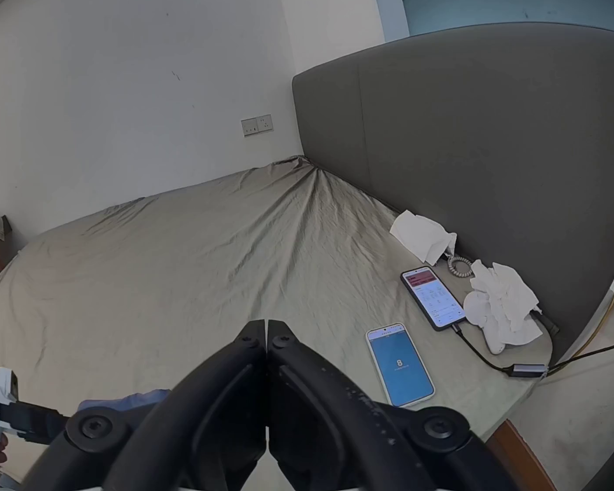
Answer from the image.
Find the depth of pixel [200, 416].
Estimated at 5.1 cm.
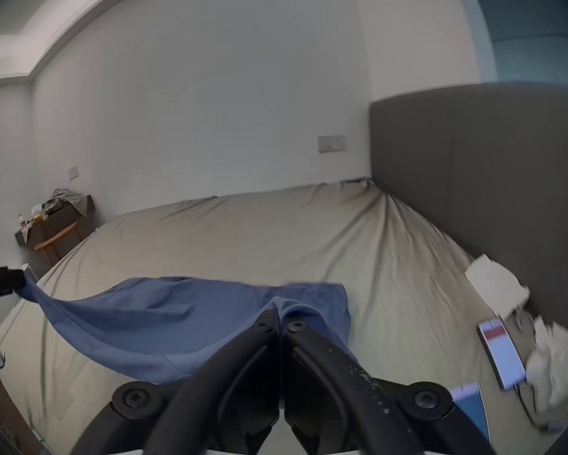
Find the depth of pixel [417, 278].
Estimated at 45.0 cm.
